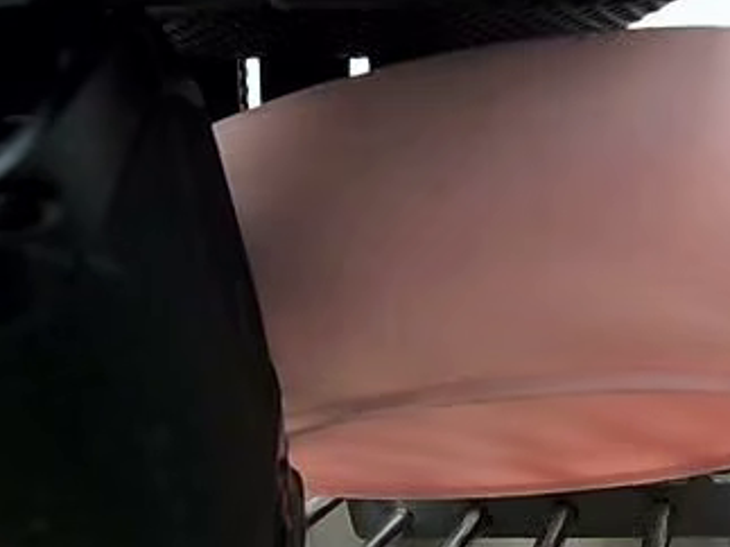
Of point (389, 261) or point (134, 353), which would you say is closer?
point (134, 353)

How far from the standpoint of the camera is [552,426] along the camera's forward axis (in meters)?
0.12

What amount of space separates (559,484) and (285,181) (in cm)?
10.6

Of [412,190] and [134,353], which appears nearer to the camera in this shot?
[134,353]

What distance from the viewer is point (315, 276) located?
76 mm

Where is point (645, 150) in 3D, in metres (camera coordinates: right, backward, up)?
(0.031, -0.075, 0.014)

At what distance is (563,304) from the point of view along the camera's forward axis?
0.08 m

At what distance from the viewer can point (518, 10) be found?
0.229ft

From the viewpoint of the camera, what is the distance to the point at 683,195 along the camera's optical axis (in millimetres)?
78

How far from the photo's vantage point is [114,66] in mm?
53

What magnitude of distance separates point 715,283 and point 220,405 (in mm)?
61

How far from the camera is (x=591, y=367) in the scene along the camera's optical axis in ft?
0.27

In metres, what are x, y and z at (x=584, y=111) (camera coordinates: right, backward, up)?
(0.024, -0.075, 0.018)

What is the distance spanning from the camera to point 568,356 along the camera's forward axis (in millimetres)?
82

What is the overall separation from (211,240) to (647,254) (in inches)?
1.96

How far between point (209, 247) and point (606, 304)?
0.05 metres

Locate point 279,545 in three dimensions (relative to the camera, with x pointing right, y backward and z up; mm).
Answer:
(-9, -76, -30)

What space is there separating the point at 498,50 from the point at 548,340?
0.03 m

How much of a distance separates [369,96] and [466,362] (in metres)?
0.03

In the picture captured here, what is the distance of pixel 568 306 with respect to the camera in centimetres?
8.0
